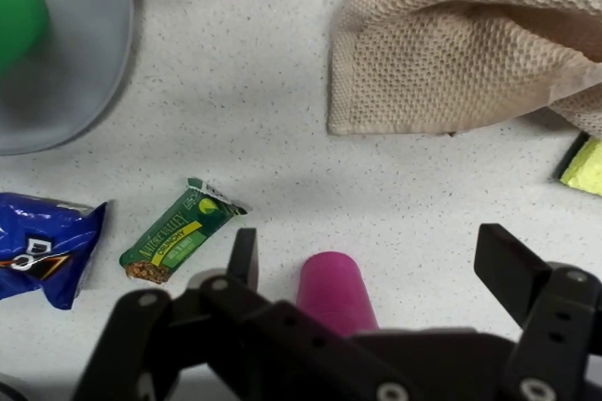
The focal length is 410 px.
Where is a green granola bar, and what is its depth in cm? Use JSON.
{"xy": [201, 210], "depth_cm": 33.6}
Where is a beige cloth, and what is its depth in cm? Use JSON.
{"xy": [449, 65], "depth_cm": 26.8}
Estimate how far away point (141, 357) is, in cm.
8.8
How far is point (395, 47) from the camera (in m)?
0.27
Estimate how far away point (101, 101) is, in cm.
30.5
